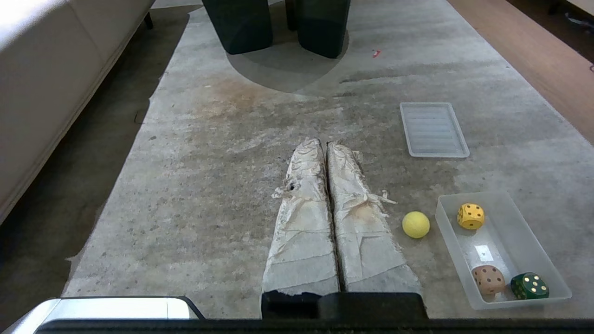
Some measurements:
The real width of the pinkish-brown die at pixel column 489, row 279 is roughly 5.9 cm.
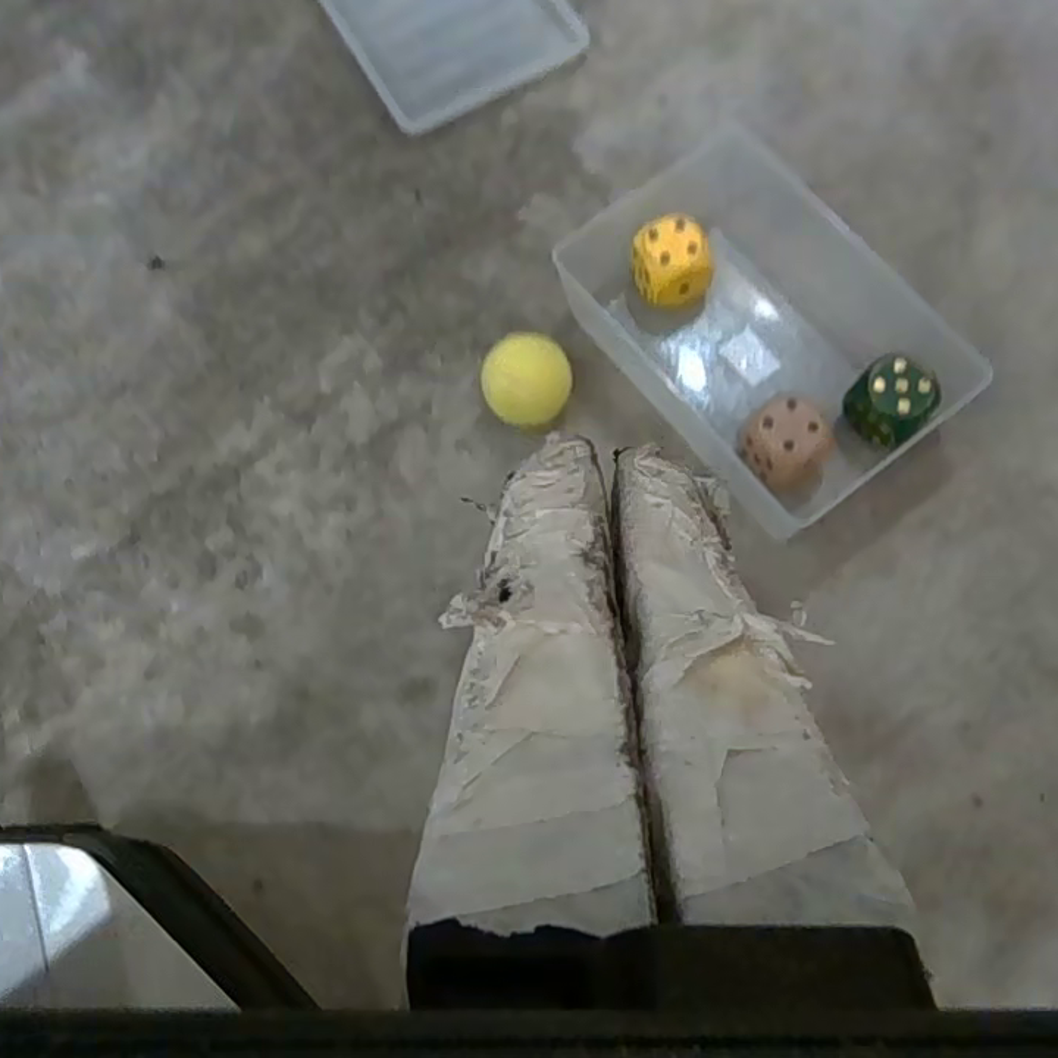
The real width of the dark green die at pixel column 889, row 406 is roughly 6.2 cm.
